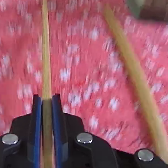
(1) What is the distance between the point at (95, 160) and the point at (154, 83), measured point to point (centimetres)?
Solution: 14.8cm.
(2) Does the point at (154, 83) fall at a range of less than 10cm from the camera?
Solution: No.
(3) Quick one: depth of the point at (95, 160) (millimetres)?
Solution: 73mm.
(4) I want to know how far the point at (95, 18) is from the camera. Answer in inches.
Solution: 9.6in.
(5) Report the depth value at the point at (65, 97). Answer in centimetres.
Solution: 17.5cm.
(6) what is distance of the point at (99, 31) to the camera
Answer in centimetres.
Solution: 23.2cm.
